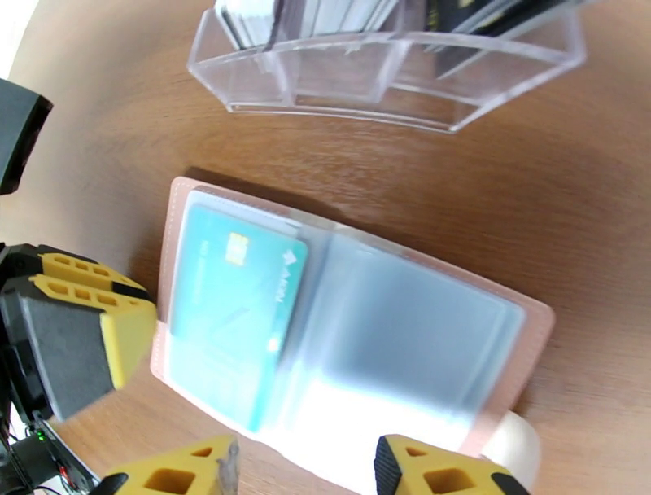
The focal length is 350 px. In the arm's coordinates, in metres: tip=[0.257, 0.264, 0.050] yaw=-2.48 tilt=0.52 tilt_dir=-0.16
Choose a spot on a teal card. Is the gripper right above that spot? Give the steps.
Teal card: at (236, 308)
Going straight down, the gripper lands at: (362, 388)
Offset right in the image ≈ -0.051 m
Offset up in the image ≈ 0.029 m
Image right, in the arm's axes = (cos(yaw), sin(yaw)) = (cos(-2.48), sin(-2.48)) = (-0.789, -0.614)
Image up, in the arm's axes = (-sin(yaw), cos(yaw)) = (0.614, -0.789)
Move = offset right × image right + offset up × image up = -0.051 × (-0.789, -0.614) + 0.029 × (0.614, -0.789) = (0.058, 0.008) m
Target = tip + move = (0.257, 0.264) + (0.058, 0.008) = (0.315, 0.272) m
Length of the move = √(0.058² + 0.008²) = 0.059 m
Lined up (within 0.02 m)? 0.059 ≥ 0.02, so no
